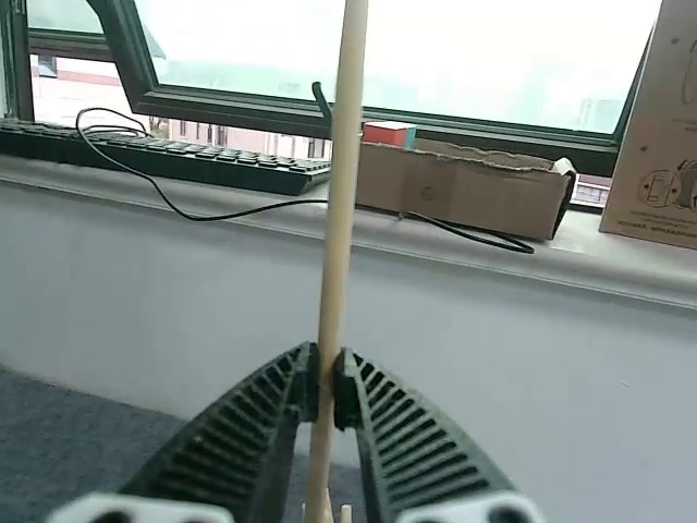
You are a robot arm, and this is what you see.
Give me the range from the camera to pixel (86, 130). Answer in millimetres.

About 502mm.

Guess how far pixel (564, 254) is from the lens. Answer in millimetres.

Maybe 367mm.

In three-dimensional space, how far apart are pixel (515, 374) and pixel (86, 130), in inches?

Around 19.0in, point to point.

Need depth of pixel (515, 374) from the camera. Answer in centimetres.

Roughly 43.9cm.

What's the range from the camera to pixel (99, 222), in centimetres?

Maybe 52.5cm.

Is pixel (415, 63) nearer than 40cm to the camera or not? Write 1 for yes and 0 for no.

0

